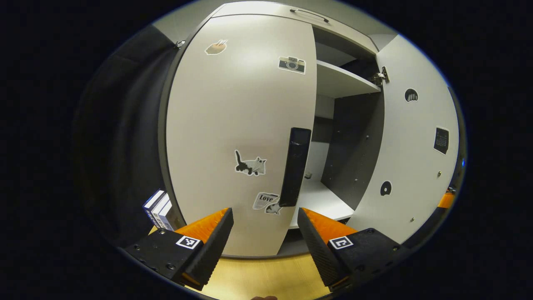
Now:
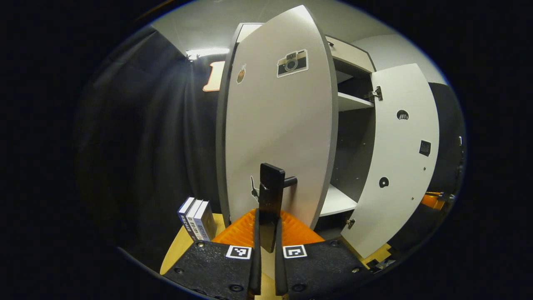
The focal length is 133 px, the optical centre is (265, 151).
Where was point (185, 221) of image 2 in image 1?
[151, 216]
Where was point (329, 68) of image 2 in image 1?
moved
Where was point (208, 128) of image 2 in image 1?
hidden
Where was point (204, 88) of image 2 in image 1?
hidden
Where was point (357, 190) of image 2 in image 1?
[356, 195]
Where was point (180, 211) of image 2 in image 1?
[145, 205]
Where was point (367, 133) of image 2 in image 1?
[371, 123]
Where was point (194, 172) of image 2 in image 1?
hidden
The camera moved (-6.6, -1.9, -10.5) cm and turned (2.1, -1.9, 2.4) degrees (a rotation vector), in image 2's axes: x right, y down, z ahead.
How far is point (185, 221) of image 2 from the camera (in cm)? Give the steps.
Same point in image 1: (151, 216)
Lens distortion: too large to triangulate
Depth ≈ 39.5 cm
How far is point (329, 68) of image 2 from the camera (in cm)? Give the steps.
Same point in image 1: it moved, so can't triangulate
Depth ≈ 8.4 cm
